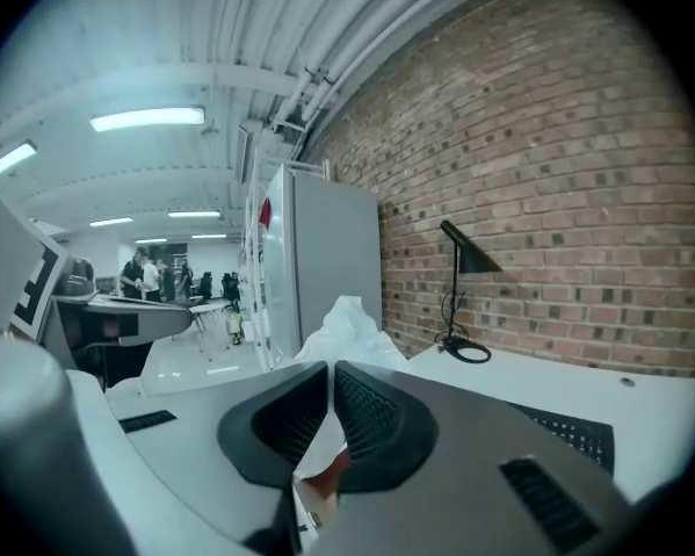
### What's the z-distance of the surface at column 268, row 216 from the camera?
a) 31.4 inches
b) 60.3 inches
a) 31.4 inches

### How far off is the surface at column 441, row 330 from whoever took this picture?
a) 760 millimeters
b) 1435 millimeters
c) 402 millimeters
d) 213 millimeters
a) 760 millimeters

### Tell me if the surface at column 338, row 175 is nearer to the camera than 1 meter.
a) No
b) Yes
a) No

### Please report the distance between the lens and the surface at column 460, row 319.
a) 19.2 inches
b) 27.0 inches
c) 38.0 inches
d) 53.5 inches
b) 27.0 inches

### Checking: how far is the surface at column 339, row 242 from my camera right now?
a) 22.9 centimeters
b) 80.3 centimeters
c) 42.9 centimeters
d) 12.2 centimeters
b) 80.3 centimeters

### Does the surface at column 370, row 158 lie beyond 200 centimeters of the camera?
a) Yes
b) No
b) No

